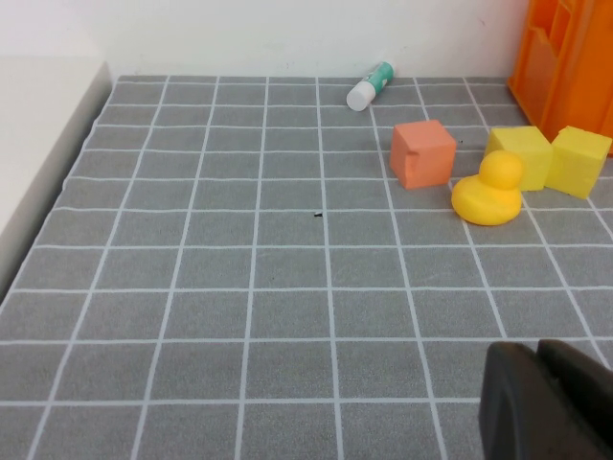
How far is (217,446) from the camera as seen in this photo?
11.29 inches

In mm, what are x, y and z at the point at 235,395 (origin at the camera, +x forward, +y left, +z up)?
(308, 36, -84)

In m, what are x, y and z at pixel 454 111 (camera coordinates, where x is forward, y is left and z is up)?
(0.540, -0.141, 0.117)

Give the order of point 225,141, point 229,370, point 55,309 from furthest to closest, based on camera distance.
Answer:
point 225,141
point 55,309
point 229,370

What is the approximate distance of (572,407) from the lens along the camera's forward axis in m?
0.086

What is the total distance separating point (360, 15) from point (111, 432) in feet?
1.419

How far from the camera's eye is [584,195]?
438 millimetres

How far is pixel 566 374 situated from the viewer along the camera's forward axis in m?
0.097

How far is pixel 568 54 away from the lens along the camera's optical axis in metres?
0.440

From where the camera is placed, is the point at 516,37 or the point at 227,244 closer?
the point at 227,244

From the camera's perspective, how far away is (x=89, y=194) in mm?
442

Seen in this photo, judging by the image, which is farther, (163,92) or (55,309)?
(163,92)

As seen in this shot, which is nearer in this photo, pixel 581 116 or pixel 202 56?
pixel 581 116

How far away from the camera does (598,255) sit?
1.288 feet

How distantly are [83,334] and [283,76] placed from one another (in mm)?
354

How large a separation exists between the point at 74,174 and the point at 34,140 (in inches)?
1.71

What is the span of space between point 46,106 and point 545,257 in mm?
421

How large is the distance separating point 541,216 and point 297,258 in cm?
18.3

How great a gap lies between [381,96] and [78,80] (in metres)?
0.287

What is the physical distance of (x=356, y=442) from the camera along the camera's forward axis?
289mm

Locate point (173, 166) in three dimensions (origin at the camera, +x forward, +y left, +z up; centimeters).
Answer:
(47.2, 10.5, 5.8)

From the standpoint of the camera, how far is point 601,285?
14.63 inches

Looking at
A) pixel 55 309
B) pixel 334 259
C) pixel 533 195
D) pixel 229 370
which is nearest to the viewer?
pixel 229 370
